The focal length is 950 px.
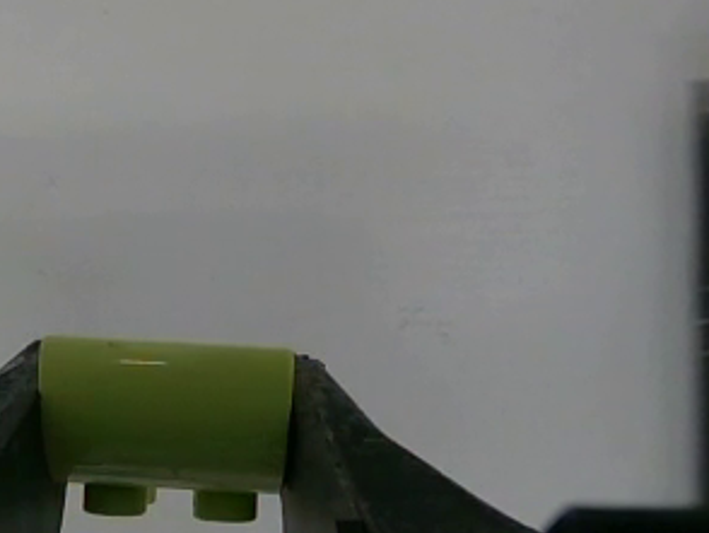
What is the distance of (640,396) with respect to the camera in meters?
0.489

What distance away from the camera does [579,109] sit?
0.476 meters

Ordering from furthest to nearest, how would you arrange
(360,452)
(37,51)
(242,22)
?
1. (242,22)
2. (37,51)
3. (360,452)

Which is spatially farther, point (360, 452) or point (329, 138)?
point (329, 138)

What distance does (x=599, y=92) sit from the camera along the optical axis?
48.1 cm

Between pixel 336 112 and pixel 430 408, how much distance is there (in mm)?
140

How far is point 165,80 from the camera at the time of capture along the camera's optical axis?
1.271 feet

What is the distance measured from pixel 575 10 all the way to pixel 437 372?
18.8cm

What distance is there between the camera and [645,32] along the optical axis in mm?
494

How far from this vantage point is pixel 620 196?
486 millimetres

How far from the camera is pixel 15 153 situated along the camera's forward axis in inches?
14.19

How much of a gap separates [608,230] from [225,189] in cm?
19.6

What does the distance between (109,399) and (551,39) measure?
1.264ft

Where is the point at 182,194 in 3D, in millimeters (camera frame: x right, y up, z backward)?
(-72, 30, -390)

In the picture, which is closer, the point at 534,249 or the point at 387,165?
the point at 387,165

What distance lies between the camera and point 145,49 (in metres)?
0.384

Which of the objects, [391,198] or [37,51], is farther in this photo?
[391,198]

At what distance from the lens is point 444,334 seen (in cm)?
44.2

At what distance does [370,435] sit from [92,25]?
1.024 ft

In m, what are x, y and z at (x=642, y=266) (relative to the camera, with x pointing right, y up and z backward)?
(0.139, 0.000, -0.491)

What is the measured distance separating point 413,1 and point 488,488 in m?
0.226

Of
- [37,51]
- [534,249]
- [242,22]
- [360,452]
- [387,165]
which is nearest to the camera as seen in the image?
[360,452]

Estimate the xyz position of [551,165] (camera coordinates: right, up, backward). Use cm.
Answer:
(9.1, 4.8, -46.8)
